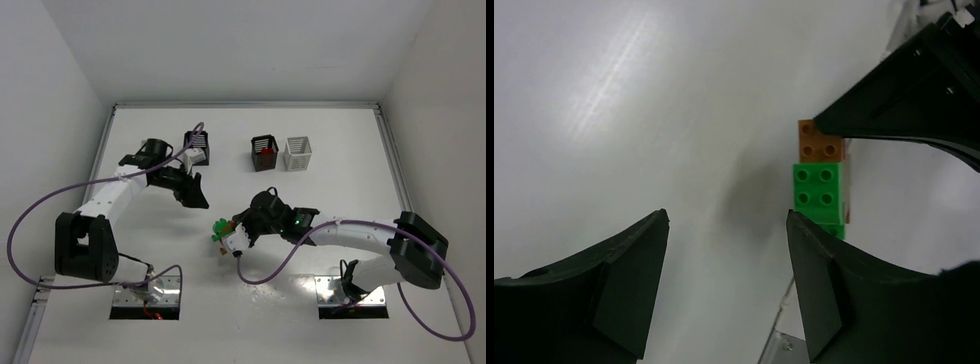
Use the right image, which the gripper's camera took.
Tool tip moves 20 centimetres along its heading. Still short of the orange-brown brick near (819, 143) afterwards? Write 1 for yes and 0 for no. 0
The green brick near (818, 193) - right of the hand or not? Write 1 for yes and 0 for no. 1
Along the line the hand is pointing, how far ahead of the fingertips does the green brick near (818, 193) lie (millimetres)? I'd say 40 millimetres.
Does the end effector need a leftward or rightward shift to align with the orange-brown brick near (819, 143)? Right, that's it.
